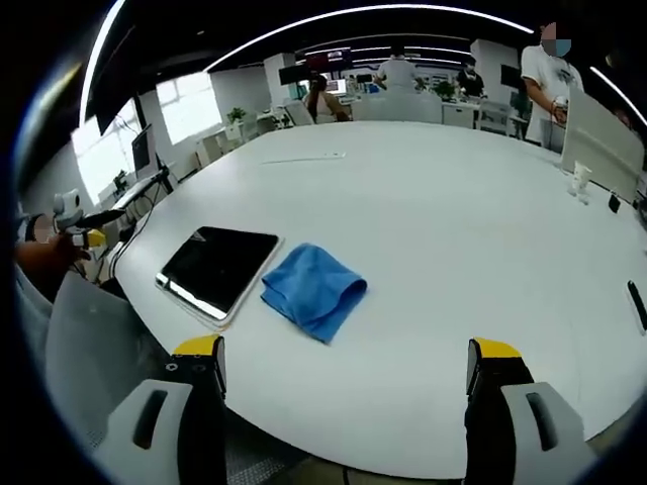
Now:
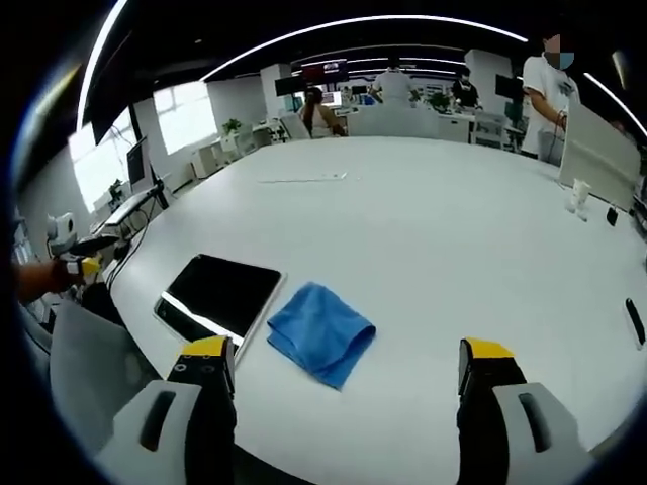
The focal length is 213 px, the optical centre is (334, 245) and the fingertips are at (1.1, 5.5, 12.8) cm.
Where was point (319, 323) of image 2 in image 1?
[312, 277]
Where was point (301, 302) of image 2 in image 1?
[296, 260]
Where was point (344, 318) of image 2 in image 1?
[336, 274]
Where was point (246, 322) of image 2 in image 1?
[242, 285]
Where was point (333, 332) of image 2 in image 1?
[325, 287]
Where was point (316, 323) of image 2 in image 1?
[309, 277]
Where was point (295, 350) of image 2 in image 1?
[287, 302]
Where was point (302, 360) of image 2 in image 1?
[293, 312]
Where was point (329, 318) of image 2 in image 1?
[321, 274]
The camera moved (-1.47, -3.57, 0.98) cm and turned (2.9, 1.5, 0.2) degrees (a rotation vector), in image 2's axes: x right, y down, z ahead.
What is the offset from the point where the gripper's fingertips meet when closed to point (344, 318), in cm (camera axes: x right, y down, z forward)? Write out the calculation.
Match in image 1: (336, 274)
Lens distortion: too large to triangulate
Estimated depth ≈ 21.6 cm
Right of the camera ≈ 1.0 cm
Down from the camera ≈ 7.7 cm
From the fingertips = (right, down, depth) - fingertips = (1.0, 7.7, 21.6) - (1.1, 5.5, 12.8) = (-0.1, 2.2, 8.8) cm
Between the fingers? no
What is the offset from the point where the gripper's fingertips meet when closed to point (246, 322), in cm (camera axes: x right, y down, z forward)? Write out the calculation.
Match in image 1: (242, 285)
Lens distortion: too large to triangulate
Estimated depth ≈ 23.6 cm
Right of the camera ≈ -11.0 cm
Down from the camera ≈ 9.6 cm
From the fingertips = (right, down, depth) - fingertips = (-11.0, 9.6, 23.6) - (1.1, 5.5, 12.8) = (-12.1, 4.1, 10.8) cm
Between the fingers? no
